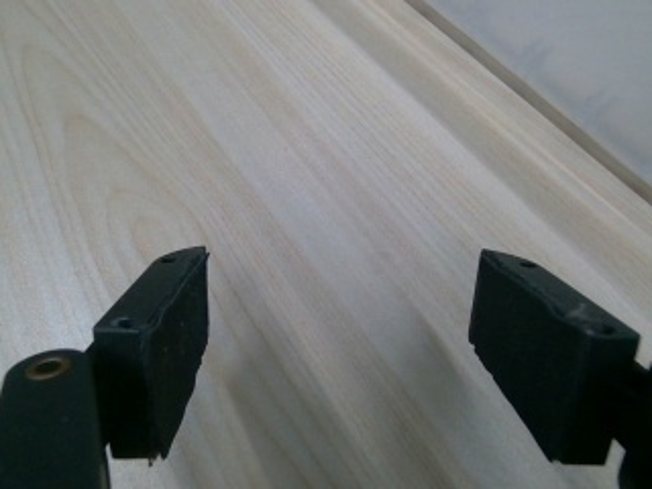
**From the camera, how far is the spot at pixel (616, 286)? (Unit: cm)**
Depth: 13.3 cm.

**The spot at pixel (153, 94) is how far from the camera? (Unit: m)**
Depth: 0.155 m.

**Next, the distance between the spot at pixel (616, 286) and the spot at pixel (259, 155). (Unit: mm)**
Roughly 114 mm.

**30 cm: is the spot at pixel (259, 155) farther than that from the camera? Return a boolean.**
False

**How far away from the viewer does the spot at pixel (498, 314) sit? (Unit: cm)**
8.9 cm from the camera.

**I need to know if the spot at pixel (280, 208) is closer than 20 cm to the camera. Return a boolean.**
True

